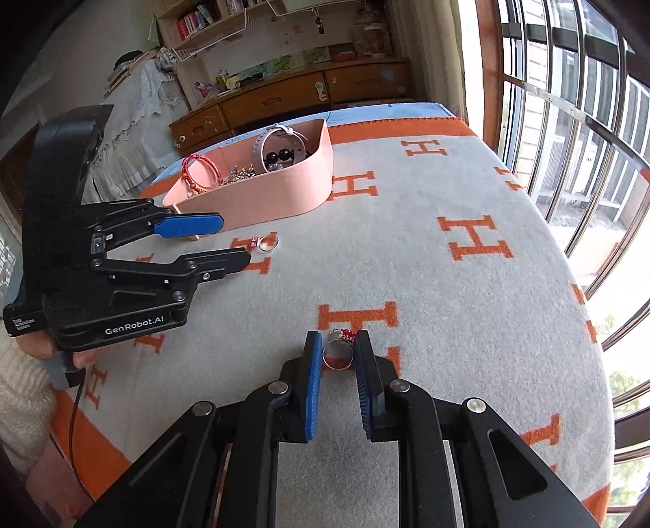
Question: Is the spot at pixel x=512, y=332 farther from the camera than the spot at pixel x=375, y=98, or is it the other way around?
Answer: The spot at pixel x=375, y=98

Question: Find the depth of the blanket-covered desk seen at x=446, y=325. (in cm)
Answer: 12.8 centimetres

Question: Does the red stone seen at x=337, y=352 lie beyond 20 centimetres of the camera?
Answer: No

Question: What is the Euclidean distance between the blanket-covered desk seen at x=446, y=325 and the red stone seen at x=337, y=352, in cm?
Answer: 6.2 centimetres

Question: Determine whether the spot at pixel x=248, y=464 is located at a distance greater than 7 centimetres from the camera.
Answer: No

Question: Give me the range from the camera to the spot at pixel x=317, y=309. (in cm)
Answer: 15.1 centimetres

